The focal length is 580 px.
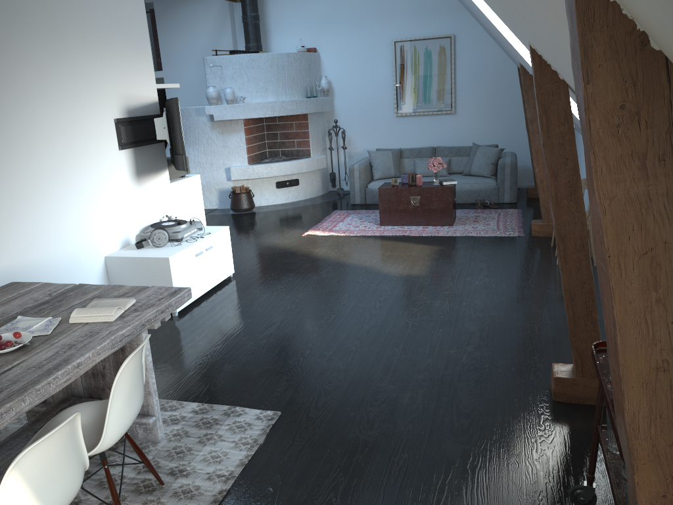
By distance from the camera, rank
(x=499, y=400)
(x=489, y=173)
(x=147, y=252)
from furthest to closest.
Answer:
1. (x=489, y=173)
2. (x=147, y=252)
3. (x=499, y=400)

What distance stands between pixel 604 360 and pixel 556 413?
1.09 meters

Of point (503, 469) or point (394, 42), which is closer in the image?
point (503, 469)

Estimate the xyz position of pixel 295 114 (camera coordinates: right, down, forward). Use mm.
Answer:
(-641, -2160, 9100)

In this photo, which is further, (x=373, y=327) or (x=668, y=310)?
(x=373, y=327)

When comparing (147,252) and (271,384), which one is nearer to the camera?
(271,384)

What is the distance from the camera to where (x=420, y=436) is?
115 inches

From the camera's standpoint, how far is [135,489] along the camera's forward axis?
2.66m

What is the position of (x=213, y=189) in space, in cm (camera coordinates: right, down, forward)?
(-196, -100, 925)

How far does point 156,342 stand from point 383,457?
7.15 feet

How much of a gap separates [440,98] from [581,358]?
6929 millimetres

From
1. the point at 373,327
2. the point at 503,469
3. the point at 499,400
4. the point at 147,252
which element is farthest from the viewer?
the point at 147,252

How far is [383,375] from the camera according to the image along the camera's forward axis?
358 cm

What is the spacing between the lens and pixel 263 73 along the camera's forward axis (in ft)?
29.1

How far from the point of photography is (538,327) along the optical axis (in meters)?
4.11

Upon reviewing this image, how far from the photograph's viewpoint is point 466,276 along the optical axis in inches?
208

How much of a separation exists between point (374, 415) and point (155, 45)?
29.8 ft

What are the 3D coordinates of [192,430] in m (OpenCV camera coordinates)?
(-0.76, 0.95, 3.10)

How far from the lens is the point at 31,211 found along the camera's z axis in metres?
4.06

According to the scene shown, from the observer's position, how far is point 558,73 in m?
2.73

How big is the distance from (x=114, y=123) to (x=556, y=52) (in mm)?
3898

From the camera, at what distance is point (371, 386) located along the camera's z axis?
3447 mm

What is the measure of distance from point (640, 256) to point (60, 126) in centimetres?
436
